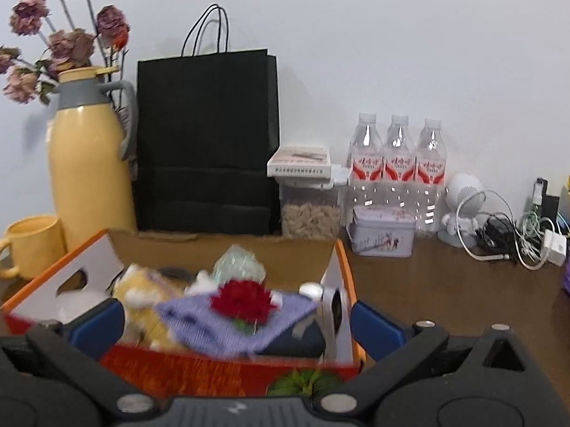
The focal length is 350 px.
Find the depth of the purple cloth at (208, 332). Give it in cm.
25 cm
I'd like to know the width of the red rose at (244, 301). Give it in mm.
50 mm
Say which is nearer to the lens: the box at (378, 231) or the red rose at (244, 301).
the red rose
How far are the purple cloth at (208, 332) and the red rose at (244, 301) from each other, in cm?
5 cm
